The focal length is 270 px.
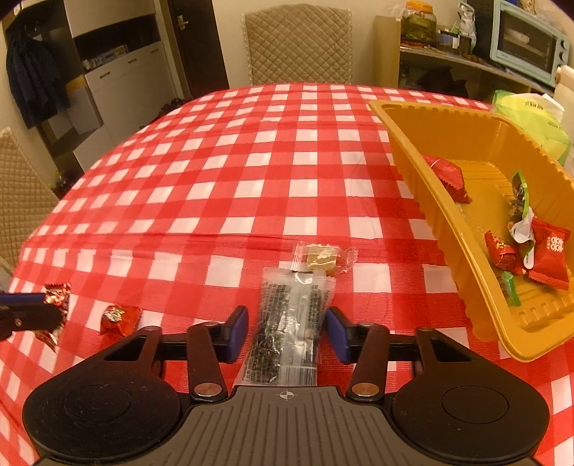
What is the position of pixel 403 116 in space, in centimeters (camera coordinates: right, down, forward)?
(12.9, -14.6, 25.0)

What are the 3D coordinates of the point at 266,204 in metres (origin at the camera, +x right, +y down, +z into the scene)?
(-0.020, -0.041, 0.251)

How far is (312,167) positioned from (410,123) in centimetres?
12.6

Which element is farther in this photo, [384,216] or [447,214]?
[384,216]

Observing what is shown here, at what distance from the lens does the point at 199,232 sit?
23.5 centimetres

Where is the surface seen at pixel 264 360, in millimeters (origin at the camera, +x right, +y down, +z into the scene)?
(-12, 63, 141)

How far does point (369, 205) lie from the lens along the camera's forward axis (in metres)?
0.237

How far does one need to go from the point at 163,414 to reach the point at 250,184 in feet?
0.827

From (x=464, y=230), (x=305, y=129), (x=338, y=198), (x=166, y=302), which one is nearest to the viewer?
(x=464, y=230)

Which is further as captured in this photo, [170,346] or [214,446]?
[170,346]

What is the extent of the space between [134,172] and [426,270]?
1.253 ft

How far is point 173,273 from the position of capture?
208mm

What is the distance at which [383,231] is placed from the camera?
0.215m

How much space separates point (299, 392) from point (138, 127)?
2.760 metres

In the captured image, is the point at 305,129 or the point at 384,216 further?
the point at 305,129

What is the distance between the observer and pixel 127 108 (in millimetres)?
1865

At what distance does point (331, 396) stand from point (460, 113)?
335 mm

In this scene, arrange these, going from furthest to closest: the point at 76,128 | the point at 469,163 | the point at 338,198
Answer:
the point at 76,128
the point at 469,163
the point at 338,198

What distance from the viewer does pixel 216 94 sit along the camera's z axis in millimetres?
505

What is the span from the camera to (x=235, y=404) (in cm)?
5.2

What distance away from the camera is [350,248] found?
0.205m

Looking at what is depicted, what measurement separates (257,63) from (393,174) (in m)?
0.958

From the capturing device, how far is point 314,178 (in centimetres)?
27.0
